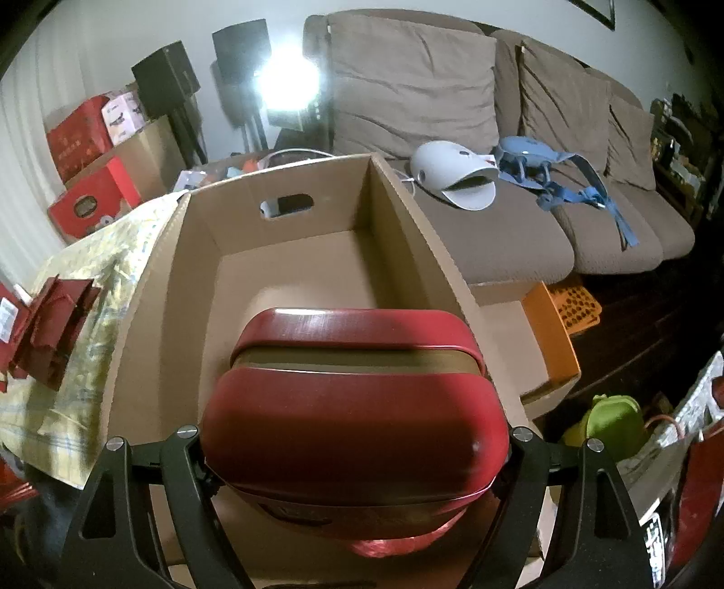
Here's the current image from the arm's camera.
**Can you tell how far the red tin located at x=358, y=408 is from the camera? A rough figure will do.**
0.06 meters

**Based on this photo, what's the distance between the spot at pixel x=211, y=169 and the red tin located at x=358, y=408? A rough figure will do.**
0.87 meters

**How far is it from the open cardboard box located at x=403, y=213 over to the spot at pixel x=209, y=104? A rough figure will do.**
1.10 meters

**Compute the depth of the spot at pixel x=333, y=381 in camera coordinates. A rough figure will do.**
0.06 meters

